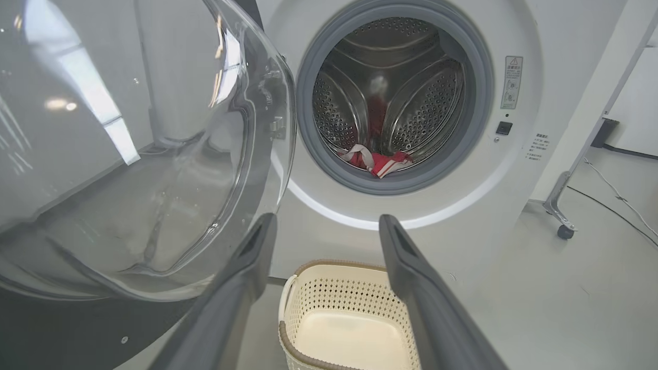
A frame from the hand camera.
Input: For the surface at 458,340 and the surface at 568,180, which is farther from the camera?
Output: the surface at 568,180
Input: Quick check: how far is the surface at 602,276 from the surface at 439,16?
Output: 1080 mm
Input: Find out if the surface at 379,38 is farther than 500 mm from the camera
True or false?
Output: true
